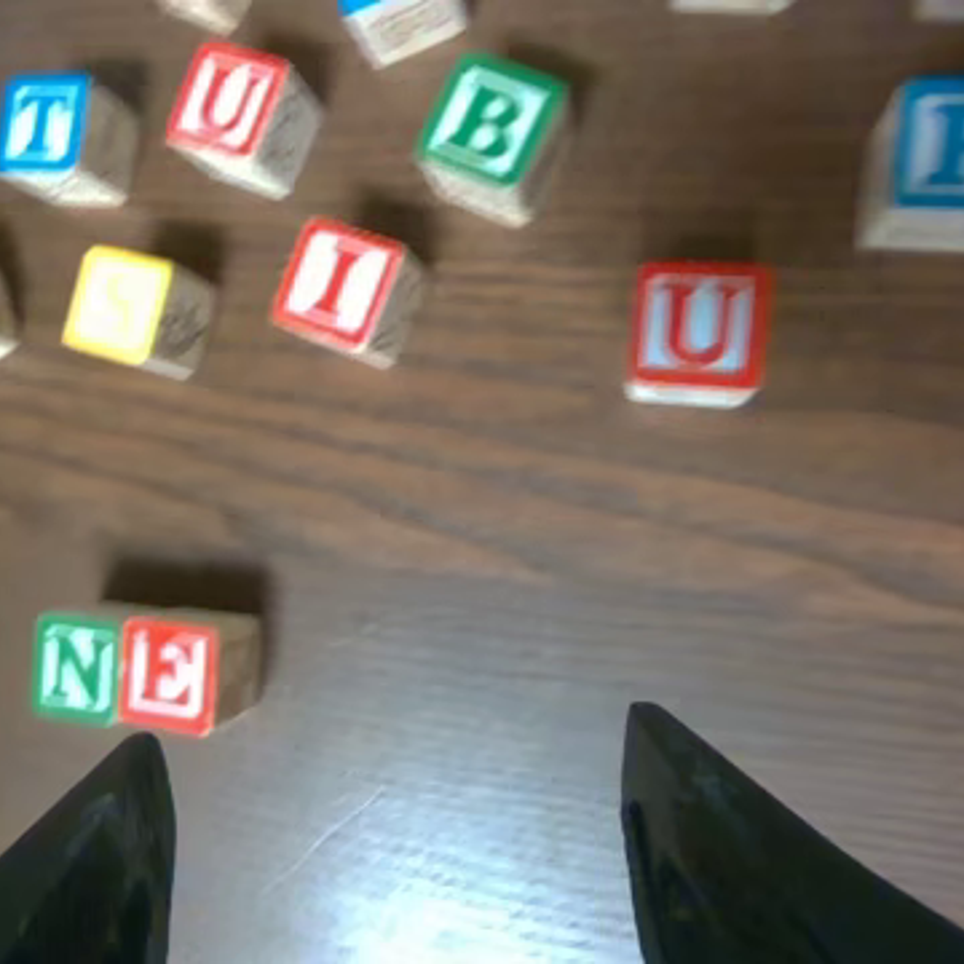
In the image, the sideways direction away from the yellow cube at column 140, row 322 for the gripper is right.
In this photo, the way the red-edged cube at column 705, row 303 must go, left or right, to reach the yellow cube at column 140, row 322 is left.
